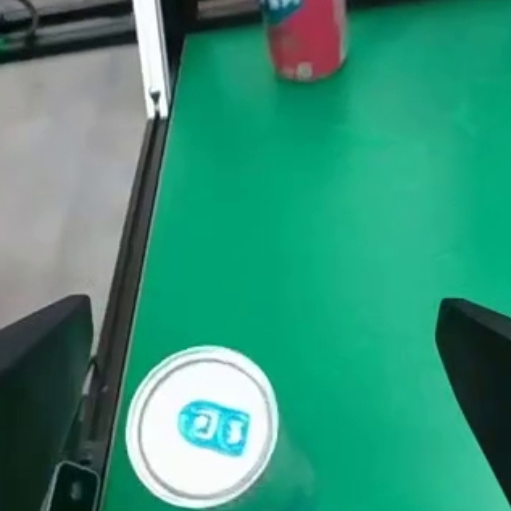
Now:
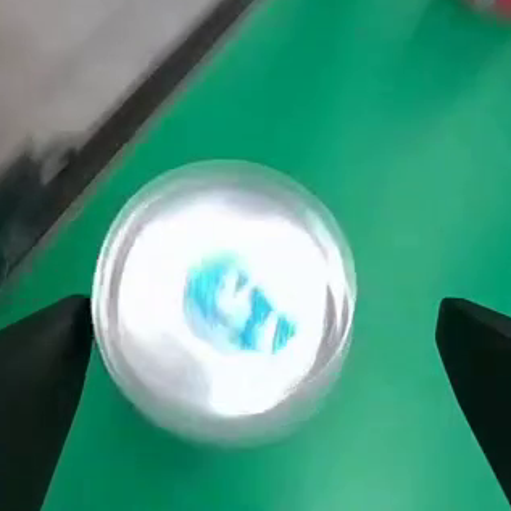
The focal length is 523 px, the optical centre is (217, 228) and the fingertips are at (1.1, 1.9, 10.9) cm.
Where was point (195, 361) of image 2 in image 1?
[206, 467]
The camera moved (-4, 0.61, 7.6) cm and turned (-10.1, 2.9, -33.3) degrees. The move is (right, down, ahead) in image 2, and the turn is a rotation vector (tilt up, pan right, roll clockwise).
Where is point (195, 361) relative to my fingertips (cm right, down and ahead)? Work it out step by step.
Match in image 1: (206, 467)
Lens distortion: small
Corrected for the turn = (206, 467) rotated by (10.1, -2.9, 33.3) degrees = (84, 320)
Shift in x = 84 − 195 = -111 px
Pixels from centre = 84 − 217 = -133 px
Depth = (focal length × move right − pixels from centre × move ahead) ÷ shift = (523 × (-4) − (-133) × 7.6) ÷ (-111) = (-2092 − (-1010.8)) ÷ (-111) = -1081.2 ÷ (-111) = 9.7 cm
Right of the camera = (x − centre x) × depth ÷ focal length = (195 − 217) × 9.7 ÷ 523 = -0.4 cm
Down from the camera = (y − centre y) × depth ÷ focal length = (361 − 228) × 9.7 ÷ 523 = 2.5 cm
Offset = (right, down, depth) − fingertips = (-0.4, 2.5, 9.7) − (1.1, 1.9, 10.9) = (-1.5, 0.6, -1.2) cm
Between the fingers? yes
